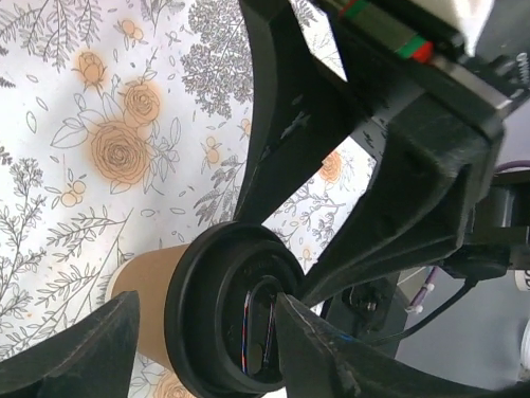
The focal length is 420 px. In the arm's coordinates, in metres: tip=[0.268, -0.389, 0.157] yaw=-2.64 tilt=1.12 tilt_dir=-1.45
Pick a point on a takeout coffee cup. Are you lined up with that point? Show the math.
Takeout coffee cup: pixel (208, 291)
Spot straight below the gripper: (167, 302)
Gap right in the image ≈ 0.014 m
Gap up in the image ≈ 0.005 m
Image right, in the arm's axes = (cos(yaw), sin(yaw)) = (cos(-2.64), sin(-2.64)) = (-0.877, -0.481)
Image up, in the arm's axes = (-sin(yaw), cos(yaw)) = (0.481, -0.877)
Move = gap right × image right + gap up × image up = 0.014 × (-0.877, -0.481) + 0.005 × (0.481, -0.877) = (-0.010, -0.011) m
New position = tip + move = (0.268, -0.389) + (-0.010, -0.011) = (0.258, -0.400) m
Length of the move = √((-0.010)² + (-0.011)²) = 0.015 m
Lined up (within 0.02 m)? 0.015 < 0.02, so yes
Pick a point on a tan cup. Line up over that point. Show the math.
Tan cup: pixel (147, 272)
Spot straight below the gripper: (167, 302)
Gap right in the image ≈ 0.018 m (as if seen from straight overhead; perspective puts the point's pixel left of the landing spot)
Gap up in the image ≈ 0.016 m
Image right, in the arm's axes = (cos(yaw), sin(yaw)) = (cos(-2.64), sin(-2.64)) = (-0.877, -0.481)
Image up, in the arm's axes = (-sin(yaw), cos(yaw)) = (0.481, -0.877)
Move = gap right × image right + gap up × image up = 0.018 × (-0.877, -0.481) + 0.016 × (0.481, -0.877) = (-0.008, -0.023) m
New position = tip + move = (0.268, -0.389) + (-0.008, -0.023) = (0.260, -0.412) m
Length of the move = √((-0.008)² + (-0.023)²) = 0.024 m
Lined up already (within 0.02 m)? 0.024 ≥ 0.02, so no
